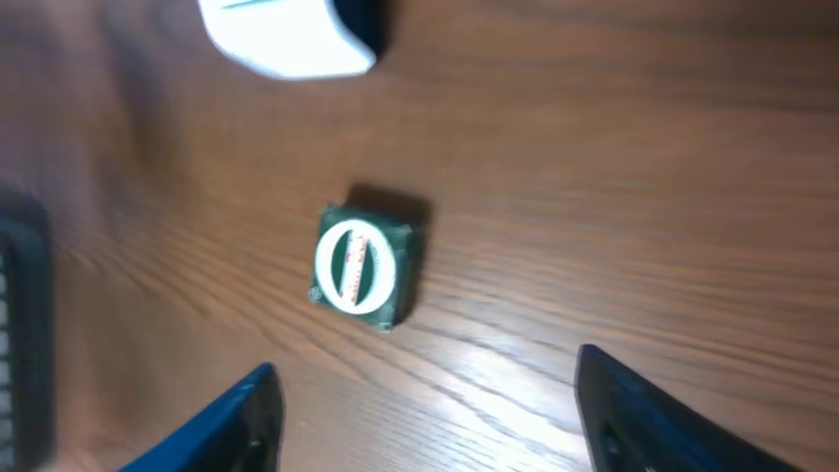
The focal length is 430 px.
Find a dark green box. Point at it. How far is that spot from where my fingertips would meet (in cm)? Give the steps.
Where the fingertips would meet: pixel (414, 390), depth ~ 9.5 cm
Dark green box: pixel (369, 243), depth ~ 25.0 cm
Forward = object depth - fingertip depth = 25.0 - 9.5 = 15.5 cm
Right of the fingertips ~ -2.7 cm
Down from the fingertips ~ -3.0 cm
Distance = sqrt(forward**2 + right**2 + down**2) = sqrt(15.5**2 + (-2.7)**2 + (-3.0)**2) = 16.0 cm
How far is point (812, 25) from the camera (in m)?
0.170
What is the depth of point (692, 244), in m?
0.196
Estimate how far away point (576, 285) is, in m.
0.222
